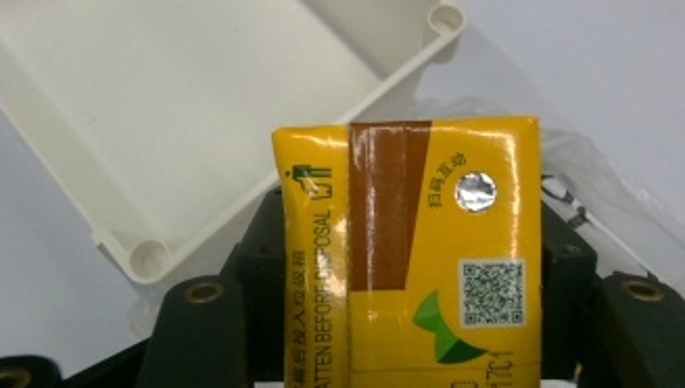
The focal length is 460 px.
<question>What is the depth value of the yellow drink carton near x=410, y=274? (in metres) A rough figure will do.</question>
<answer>~0.07 m</answer>
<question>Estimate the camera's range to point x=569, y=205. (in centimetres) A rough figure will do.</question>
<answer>~25 cm</answer>
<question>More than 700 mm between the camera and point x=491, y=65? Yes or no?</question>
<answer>No</answer>
